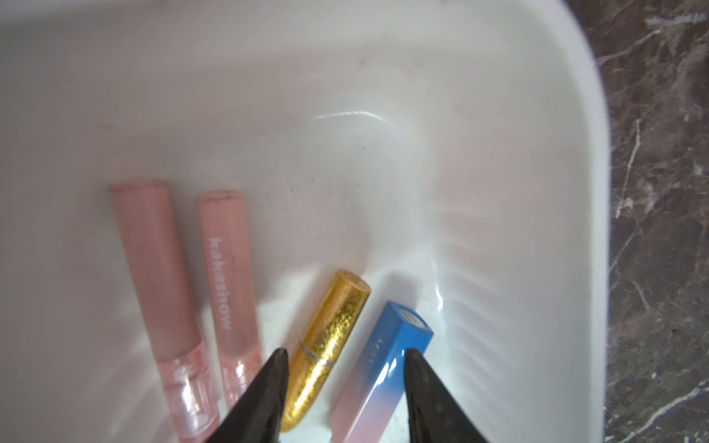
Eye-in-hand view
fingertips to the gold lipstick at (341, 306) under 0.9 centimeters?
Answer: No.
